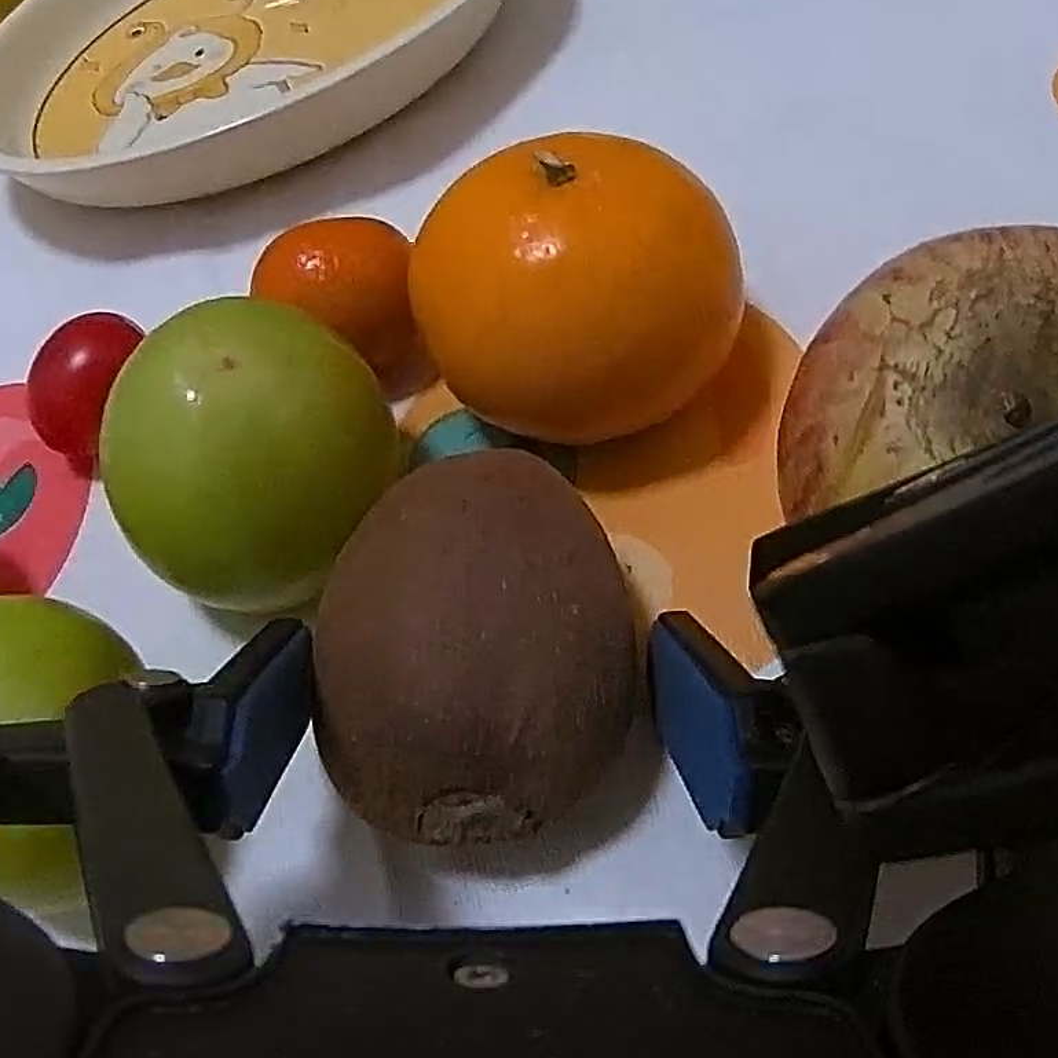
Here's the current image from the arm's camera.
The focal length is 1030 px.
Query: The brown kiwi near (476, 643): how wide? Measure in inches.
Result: 1.9 inches
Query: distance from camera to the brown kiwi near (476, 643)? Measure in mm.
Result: 131 millimeters
